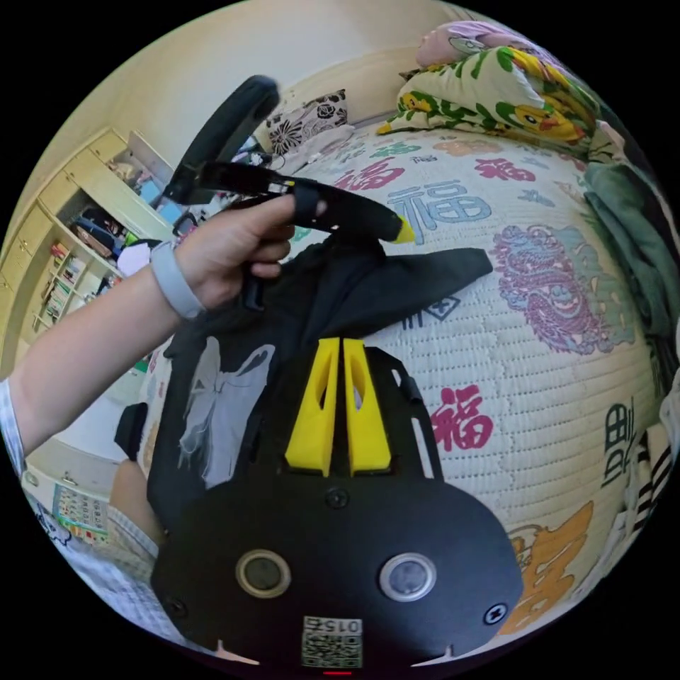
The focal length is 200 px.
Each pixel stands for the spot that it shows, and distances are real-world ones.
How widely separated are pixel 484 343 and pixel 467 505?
0.141 m

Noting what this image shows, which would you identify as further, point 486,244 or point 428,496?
point 486,244

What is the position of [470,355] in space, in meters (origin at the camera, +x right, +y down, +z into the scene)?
(0.106, 0.006, 0.146)

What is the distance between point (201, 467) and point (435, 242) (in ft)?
1.491

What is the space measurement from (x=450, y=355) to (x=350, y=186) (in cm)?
45.8

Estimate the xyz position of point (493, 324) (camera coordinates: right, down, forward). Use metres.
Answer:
(0.131, -0.020, 0.146)

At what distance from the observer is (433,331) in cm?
16.9

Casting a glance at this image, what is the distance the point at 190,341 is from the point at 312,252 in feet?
1.235

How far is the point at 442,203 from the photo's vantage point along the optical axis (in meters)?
0.234

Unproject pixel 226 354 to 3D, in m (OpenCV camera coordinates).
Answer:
(-0.199, 0.012, 0.308)

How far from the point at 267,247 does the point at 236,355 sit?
199mm

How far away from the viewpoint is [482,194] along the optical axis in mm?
209

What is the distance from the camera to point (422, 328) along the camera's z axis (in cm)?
17.6

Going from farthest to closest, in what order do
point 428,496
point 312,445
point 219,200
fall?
point 219,200, point 312,445, point 428,496

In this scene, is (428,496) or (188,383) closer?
(428,496)

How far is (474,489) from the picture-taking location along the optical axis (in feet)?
0.339

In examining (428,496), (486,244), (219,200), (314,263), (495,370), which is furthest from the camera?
(219,200)

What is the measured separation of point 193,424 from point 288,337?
0.250 metres

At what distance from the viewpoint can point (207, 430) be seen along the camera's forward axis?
256 mm

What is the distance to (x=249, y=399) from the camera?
0.783 ft

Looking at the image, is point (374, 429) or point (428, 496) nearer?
point (428, 496)

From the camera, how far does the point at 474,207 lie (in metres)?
0.205

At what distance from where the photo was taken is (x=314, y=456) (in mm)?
61
